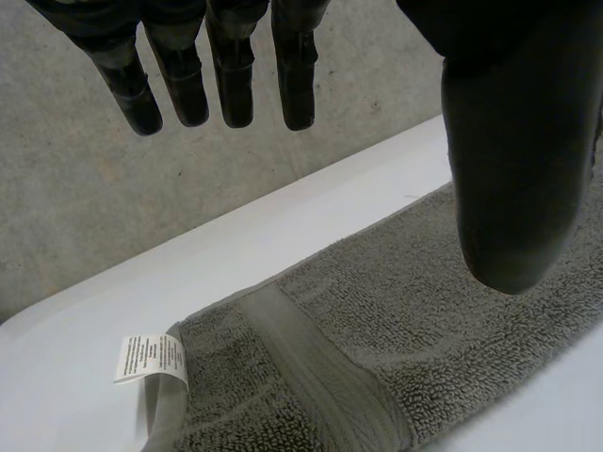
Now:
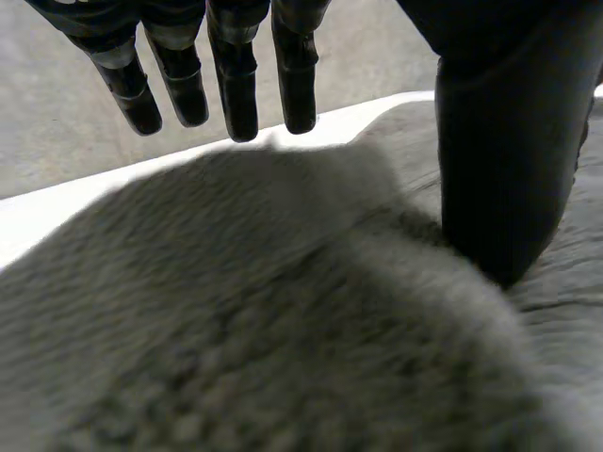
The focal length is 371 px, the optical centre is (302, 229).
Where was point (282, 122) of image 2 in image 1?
[413, 125]
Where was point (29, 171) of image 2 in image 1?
[236, 193]
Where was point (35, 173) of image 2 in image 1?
[239, 194]
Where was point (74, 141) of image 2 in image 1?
[262, 166]
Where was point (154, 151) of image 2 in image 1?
[316, 165]
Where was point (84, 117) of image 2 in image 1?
[267, 146]
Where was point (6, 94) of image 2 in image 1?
[220, 139]
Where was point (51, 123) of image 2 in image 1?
[247, 155]
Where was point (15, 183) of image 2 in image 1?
[228, 202]
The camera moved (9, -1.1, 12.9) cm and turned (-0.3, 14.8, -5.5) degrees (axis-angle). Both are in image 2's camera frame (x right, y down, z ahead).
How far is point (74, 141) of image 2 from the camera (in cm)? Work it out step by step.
Match in image 1: (262, 166)
Lens distortion: small
Corrected for the turn = (262, 166) rotated by (0.3, -14.8, 5.5) degrees = (167, 151)
Parallax in x = 167 - 74 = 93 px
Pixels from centre = 167 - 302 = -135 px
Depth = (focal length * move right - pixels from centre * move ahead) / parallax = (371 * 9 - (-135) * 12.9) / 93 = (3339 - (-1741.5)) / 93 = 5080.5 / 93 = 54.6 cm
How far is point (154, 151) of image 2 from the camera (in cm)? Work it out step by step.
Match in image 1: (316, 165)
Lens distortion: small
Corrected for the turn = (316, 165) rotated by (0.3, -14.8, 5.5) degrees = (225, 159)
Parallax in x = 225 - 154 = 71 px
Pixels from centre = 225 - 302 = -77 px
Depth = (focal length * move right - pixels from centre * move ahead) / parallax = (371 * 9 - (-77) * 12.9) / 71 = (3339 - (-993.3)) / 71 = 4332.3 / 71 = 61.0 cm
